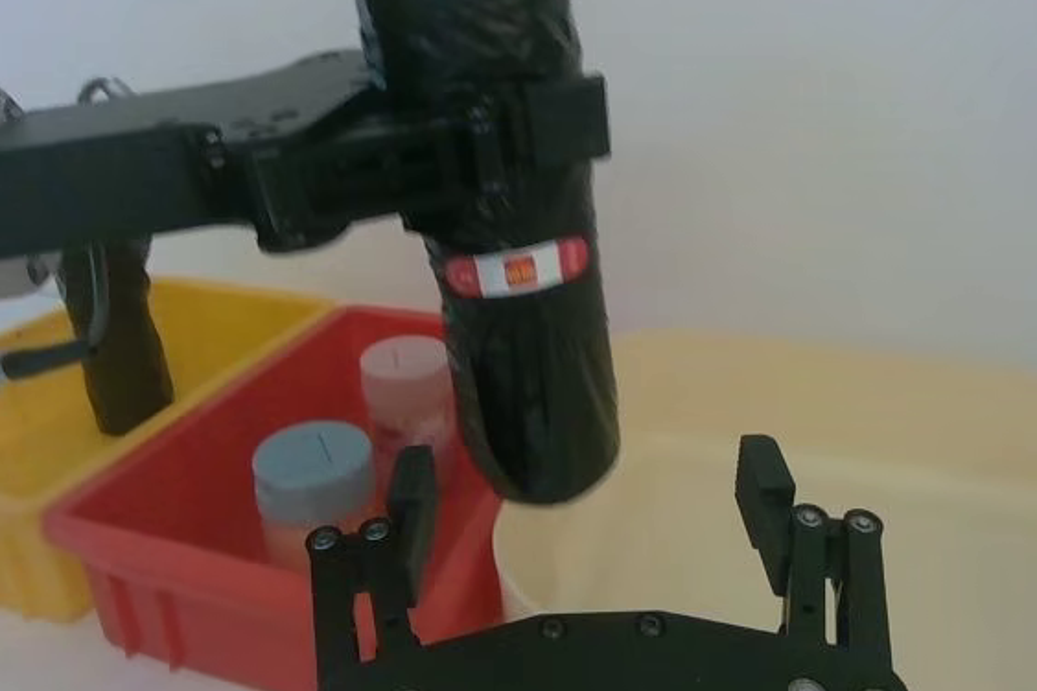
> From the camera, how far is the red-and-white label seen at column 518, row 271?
Roughly 16 cm from the viewpoint.
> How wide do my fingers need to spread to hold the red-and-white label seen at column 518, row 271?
Around 1 cm across.
